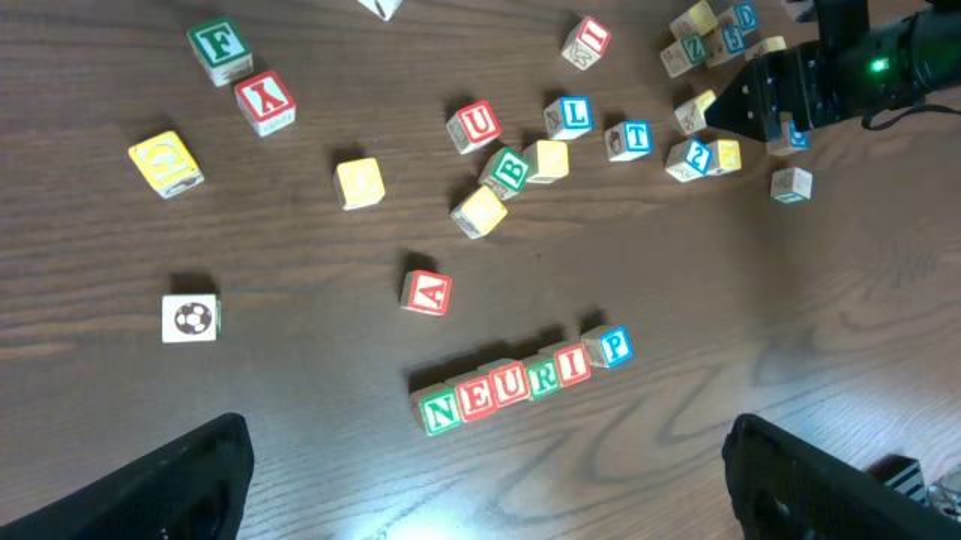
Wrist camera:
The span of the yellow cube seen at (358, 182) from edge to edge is 3 cm.
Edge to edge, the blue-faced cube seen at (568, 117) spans 4 cm.
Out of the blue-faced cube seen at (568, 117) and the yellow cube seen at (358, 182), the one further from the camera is the blue-faced cube.
